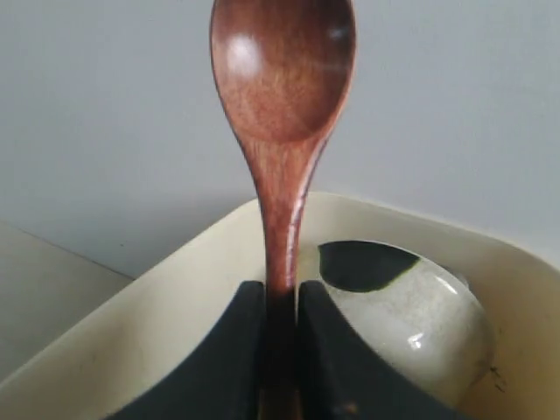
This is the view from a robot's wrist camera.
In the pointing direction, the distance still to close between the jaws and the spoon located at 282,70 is 0.011 m.
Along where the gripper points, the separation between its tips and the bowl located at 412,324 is 0.074 m.
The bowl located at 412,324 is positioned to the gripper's right.
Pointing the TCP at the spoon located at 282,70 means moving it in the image up.
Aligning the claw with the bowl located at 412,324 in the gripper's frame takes 0.065 m to the right and 0.060 m down.
